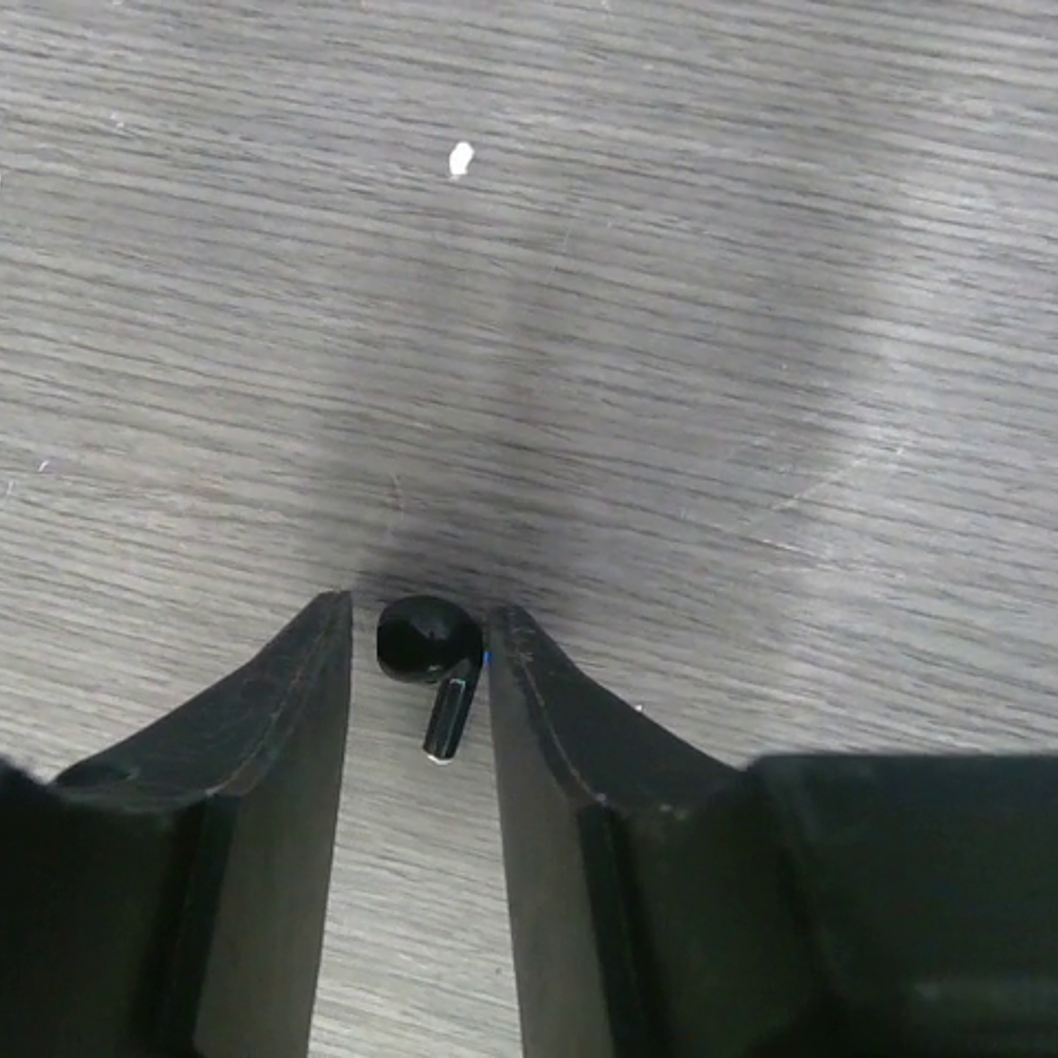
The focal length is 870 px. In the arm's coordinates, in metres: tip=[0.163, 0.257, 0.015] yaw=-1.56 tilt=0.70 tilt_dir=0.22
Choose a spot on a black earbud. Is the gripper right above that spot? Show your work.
Black earbud: pixel (426, 638)
Spot straight below the gripper: (417, 631)
Offset right in the picture ~ 0.002 m
Offset up in the picture ~ 0.000 m
Picture right, in the arm's axes = (cos(yaw), sin(yaw)) = (cos(-1.56), sin(-1.56)) = (0.011, -1.000)
Picture up, in the arm's axes = (-sin(yaw), cos(yaw)) = (1.000, 0.011)
Move = offset right * picture right + offset up * picture up = 0.002 * (0.011, -1.000) + 0.000 * (1.000, 0.011) = (0.000, -0.002) m
Target = tip + move = (0.163, 0.257) + (0.000, -0.002) = (0.163, 0.255) m
Length of the move = sqrt(0.000**2 + (-0.002)**2) = 0.002 m
Lined up (within 0.02 m)? 0.002 < 0.02, so yes
